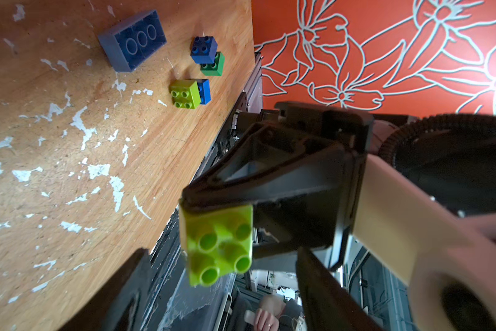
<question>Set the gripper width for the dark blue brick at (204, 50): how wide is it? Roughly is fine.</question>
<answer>Around 4 centimeters</answer>
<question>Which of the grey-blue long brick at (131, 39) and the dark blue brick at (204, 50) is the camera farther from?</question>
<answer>The dark blue brick</answer>
